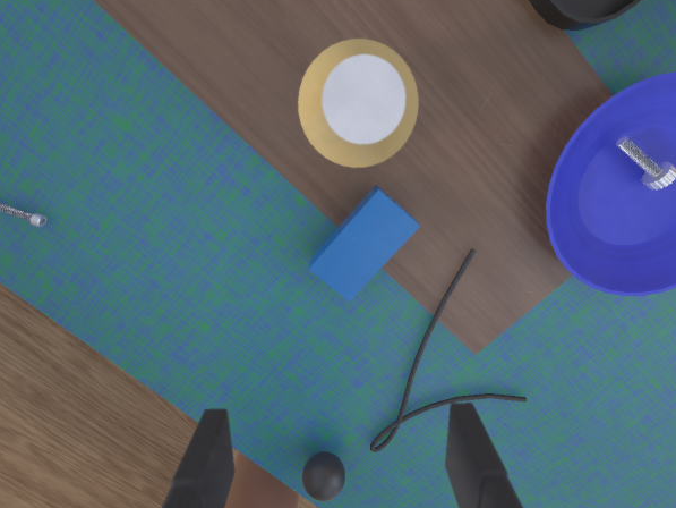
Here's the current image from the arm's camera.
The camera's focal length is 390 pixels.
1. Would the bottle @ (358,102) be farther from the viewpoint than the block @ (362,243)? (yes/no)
No.
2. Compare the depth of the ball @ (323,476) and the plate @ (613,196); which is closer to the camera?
The plate.
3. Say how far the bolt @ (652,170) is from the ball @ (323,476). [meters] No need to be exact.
0.35 m.
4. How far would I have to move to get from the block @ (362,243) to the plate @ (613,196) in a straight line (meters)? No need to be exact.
0.19 m.
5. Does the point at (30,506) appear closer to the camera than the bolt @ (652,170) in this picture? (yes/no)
No.
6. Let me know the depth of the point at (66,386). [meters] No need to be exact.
0.53 m.
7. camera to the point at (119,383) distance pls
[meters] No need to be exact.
0.59 m.
